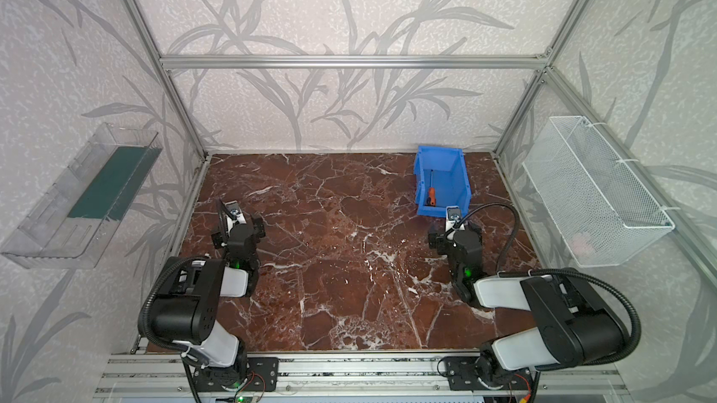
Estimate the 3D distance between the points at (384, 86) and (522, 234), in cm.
66.3
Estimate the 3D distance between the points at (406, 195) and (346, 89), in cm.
42.5
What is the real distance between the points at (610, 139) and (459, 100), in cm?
46.0
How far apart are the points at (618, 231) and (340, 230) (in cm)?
67.6
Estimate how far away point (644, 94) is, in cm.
69.5
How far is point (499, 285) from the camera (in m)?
0.60
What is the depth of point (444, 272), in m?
0.93
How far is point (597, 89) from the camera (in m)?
0.82
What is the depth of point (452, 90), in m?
1.07
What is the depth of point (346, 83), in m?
1.05
